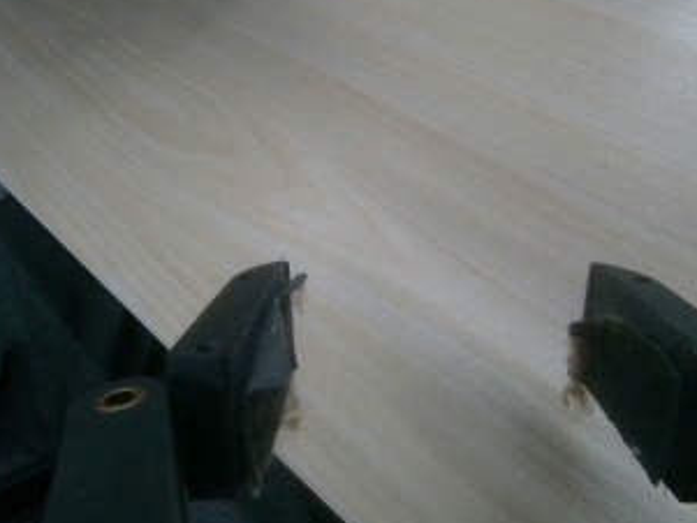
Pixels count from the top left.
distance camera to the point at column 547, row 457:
118 mm.
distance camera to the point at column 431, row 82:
182 mm.
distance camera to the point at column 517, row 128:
165 mm.
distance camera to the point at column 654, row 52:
167 mm.
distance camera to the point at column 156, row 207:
181 mm.
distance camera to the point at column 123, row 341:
319 mm.
